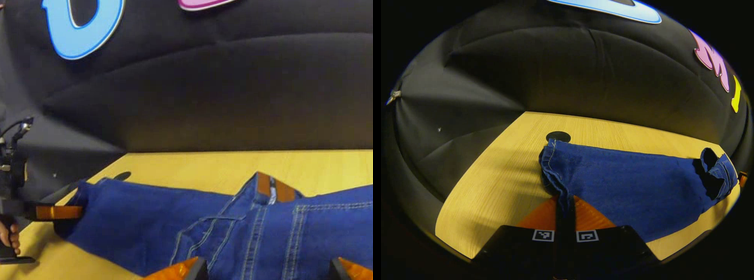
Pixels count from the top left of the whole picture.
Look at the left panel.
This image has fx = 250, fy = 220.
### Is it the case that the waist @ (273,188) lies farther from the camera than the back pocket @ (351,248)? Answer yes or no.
Yes.

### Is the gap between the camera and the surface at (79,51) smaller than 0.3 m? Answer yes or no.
No.

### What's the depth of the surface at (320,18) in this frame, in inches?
It's roughly 10.2 in from the lens.

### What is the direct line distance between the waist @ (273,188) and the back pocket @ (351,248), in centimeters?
Roughly 15.4 cm.

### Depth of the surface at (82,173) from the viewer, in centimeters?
Roughly 98.1 cm from the viewpoint.

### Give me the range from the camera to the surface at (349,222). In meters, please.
Approximately 0.186 m.

